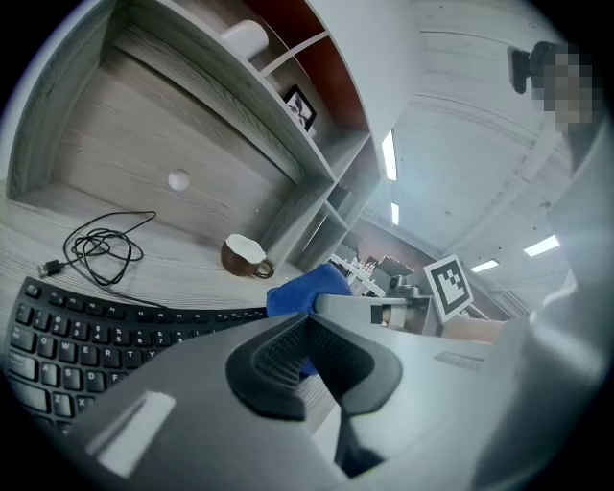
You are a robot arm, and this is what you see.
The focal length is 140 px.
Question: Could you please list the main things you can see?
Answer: I can see a black keyboard, a coiled cable, a brown and white mug, a blue cloth, a framed picture and some shelves.

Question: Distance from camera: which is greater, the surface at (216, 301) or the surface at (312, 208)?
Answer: the surface at (312, 208)

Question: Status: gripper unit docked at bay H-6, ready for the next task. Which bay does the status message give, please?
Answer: Bay H-6

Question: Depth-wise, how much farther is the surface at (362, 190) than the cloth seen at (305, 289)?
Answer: approximately 44.8 cm

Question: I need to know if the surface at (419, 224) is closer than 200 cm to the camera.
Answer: no

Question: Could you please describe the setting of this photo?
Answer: It is an indoor space with a desk, built-in shelves and bright ceiling lights.

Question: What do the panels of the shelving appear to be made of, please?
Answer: Wood or wood-effect board

